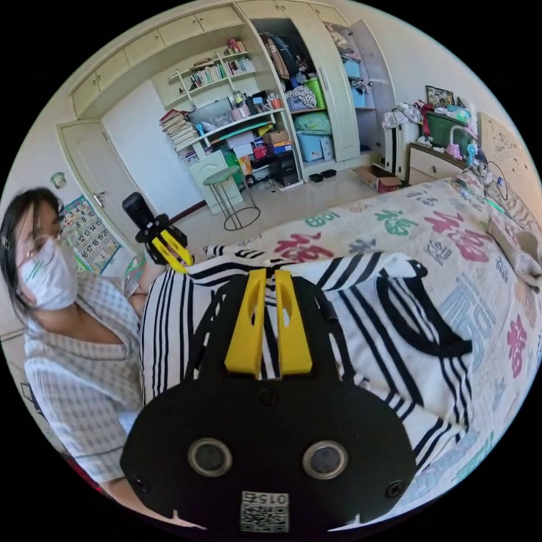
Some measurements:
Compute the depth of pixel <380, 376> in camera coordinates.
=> 5.8 inches.
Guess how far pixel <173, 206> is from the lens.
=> About 81.8 inches.
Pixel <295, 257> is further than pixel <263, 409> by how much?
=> About 11.2 inches.
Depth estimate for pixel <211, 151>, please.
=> Pixel <211, 151> sits about 54.5 inches away.
